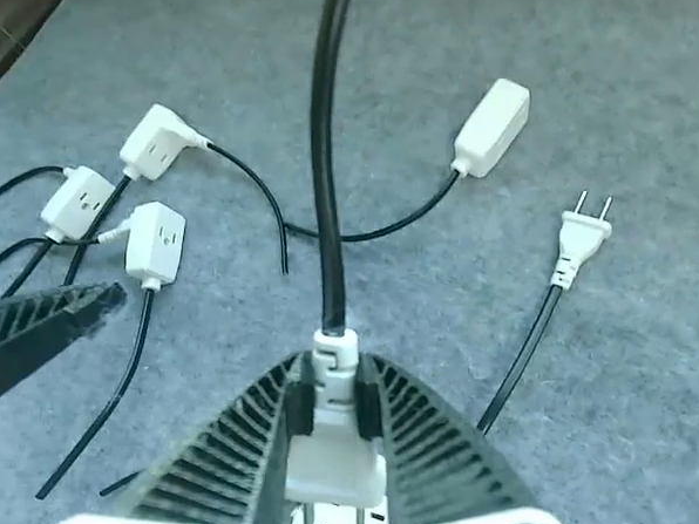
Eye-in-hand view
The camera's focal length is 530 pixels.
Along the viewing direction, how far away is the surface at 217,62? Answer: roughly 17.2 inches
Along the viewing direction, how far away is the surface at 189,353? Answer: roughly 12.6 inches
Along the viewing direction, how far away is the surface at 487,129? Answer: roughly 11.2 inches
